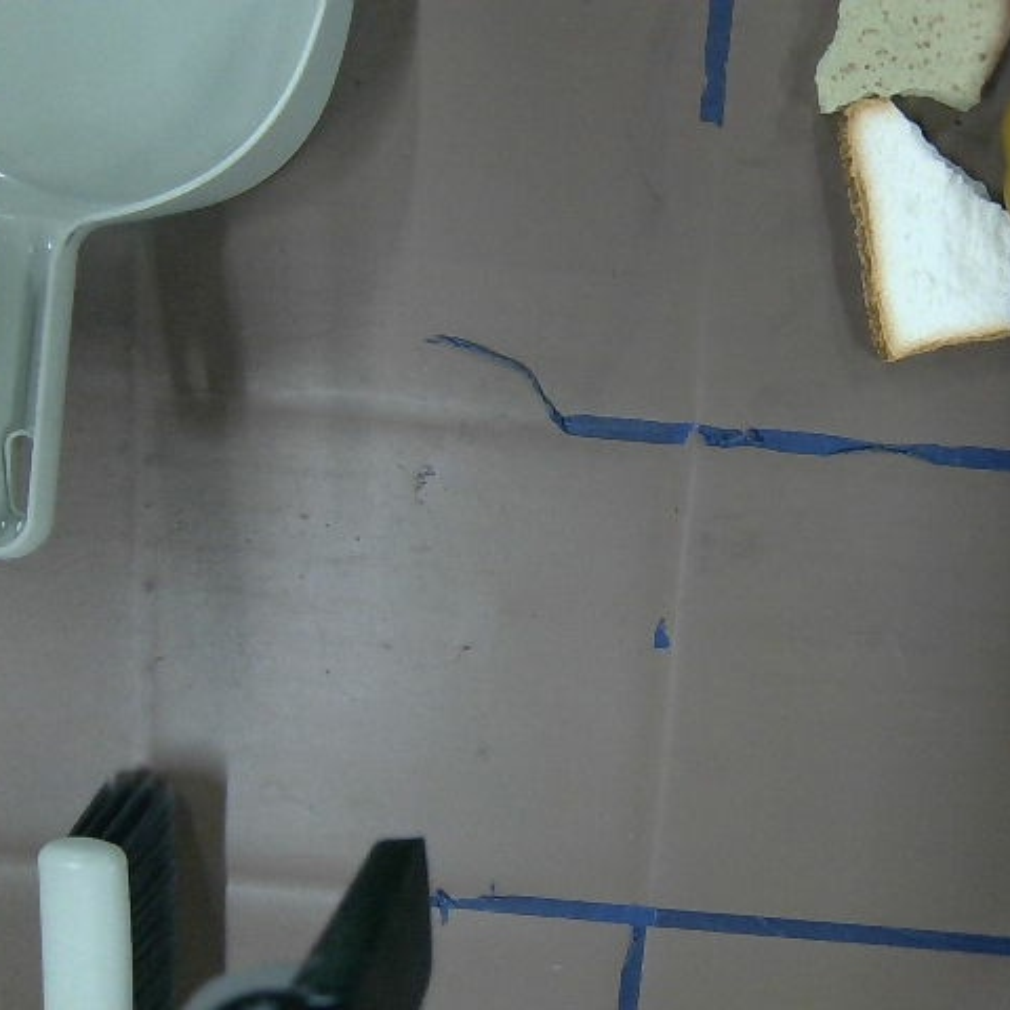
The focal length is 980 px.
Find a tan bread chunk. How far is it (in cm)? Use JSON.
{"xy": [895, 47], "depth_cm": 40.7}
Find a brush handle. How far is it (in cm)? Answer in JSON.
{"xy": [83, 872], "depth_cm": 42.1}
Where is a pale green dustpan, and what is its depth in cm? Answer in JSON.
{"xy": [120, 110], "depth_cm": 42.5}
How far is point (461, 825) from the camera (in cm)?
47.8
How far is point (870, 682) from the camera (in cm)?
46.2
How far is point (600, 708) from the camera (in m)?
0.467
